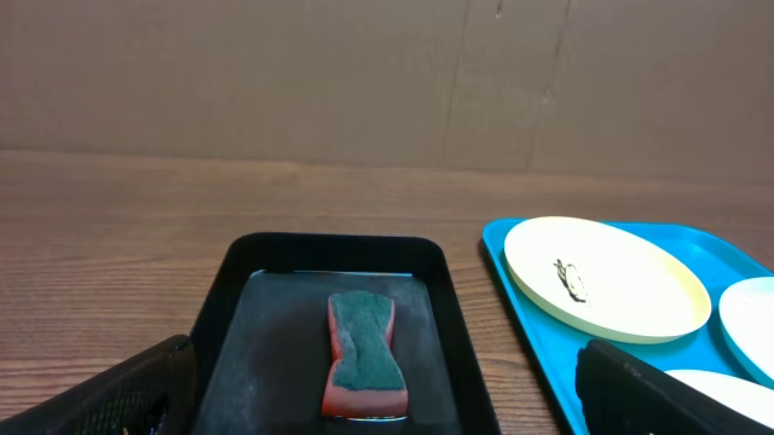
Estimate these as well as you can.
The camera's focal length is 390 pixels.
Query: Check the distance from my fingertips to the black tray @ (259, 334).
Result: 0.238 m
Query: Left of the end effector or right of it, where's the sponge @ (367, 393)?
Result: left
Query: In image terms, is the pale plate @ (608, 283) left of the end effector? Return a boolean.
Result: false
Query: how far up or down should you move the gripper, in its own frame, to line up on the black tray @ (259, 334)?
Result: 0.142 m down
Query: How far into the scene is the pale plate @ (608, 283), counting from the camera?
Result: 0.392 m
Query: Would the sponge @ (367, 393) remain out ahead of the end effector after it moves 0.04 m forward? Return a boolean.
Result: true
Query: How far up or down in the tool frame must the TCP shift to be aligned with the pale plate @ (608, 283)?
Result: 0.158 m down
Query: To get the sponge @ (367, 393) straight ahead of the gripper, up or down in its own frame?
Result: down
